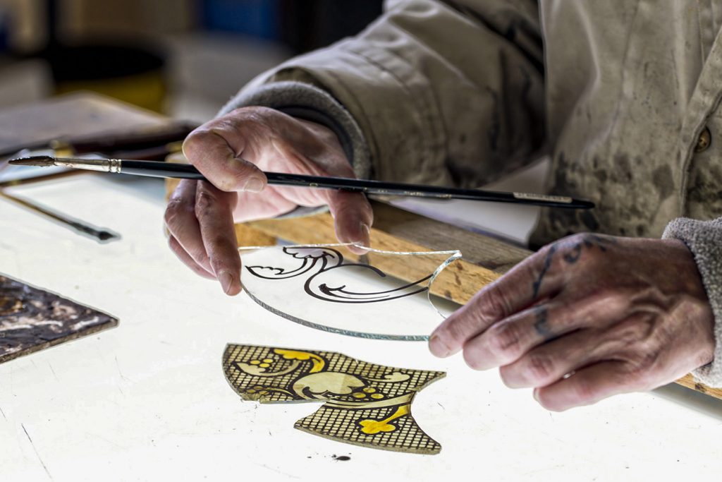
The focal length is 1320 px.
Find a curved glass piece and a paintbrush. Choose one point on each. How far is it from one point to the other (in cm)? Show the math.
Curved glass piece: at (347, 288), depth ≈ 66.0 cm
Paintbrush: at (304, 181), depth ≈ 67.2 cm
Difference in the image plane ≈ 5.8 cm
Depth difference = 67.2 - 66.0 = 1.2 cm
Straight-line distance = √(difference in the image plane² + depth difference²) = √(5.8² + 1.2²) = 5.9 cm
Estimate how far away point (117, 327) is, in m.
0.675
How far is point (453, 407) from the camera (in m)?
0.617
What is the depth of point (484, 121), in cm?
83.2
